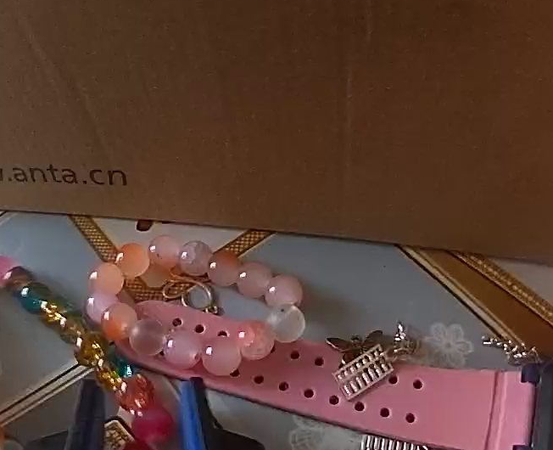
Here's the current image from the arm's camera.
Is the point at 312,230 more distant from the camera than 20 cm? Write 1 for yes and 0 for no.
0

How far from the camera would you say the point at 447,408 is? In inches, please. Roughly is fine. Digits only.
5

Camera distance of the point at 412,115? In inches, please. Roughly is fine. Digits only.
4

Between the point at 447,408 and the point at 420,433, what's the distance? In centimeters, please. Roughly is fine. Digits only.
1

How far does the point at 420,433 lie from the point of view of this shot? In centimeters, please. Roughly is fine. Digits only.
11

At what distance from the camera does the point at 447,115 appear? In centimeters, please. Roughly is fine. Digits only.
11

